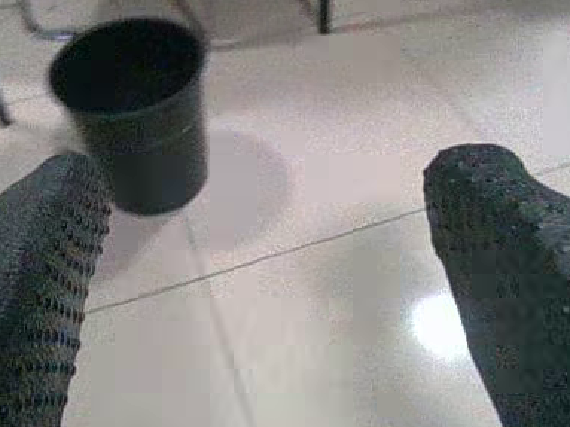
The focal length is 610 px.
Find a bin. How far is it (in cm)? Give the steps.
Position in the image: (131, 113)
Edge pixels: (71, 118), (204, 114)
Span in the image = √((204 - 71)² + (118 - 114)²) = 133 px
Real span ≈ 19.8 cm
Depth = focal length · real span / span in the image = 610 · 19.8 / 133 = 90.8 cm
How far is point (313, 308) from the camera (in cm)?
88.7
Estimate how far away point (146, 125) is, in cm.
86.9
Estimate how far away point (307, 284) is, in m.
0.913
